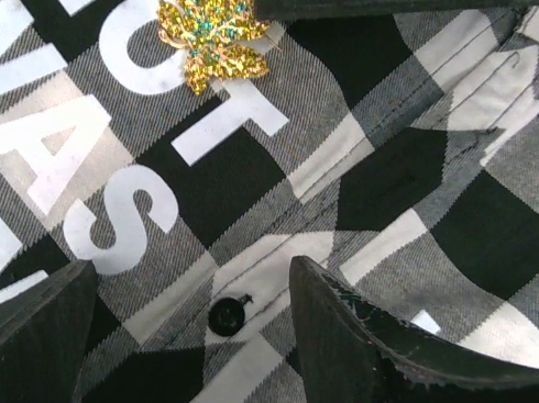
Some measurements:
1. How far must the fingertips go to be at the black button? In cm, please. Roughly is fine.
2 cm
